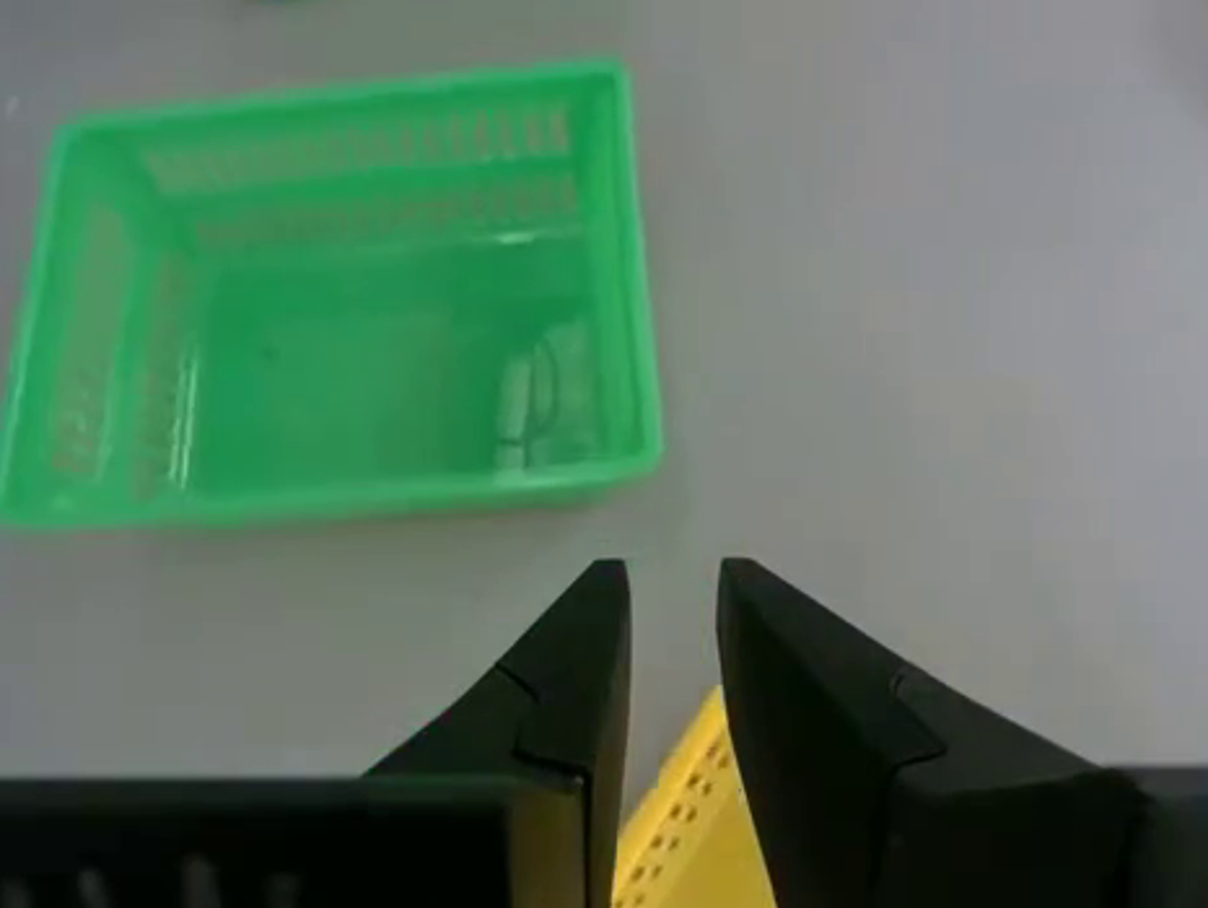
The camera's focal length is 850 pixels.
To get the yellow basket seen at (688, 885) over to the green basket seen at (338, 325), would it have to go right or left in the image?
left
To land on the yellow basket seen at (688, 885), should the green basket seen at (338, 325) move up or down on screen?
down
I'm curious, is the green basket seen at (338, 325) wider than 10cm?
yes
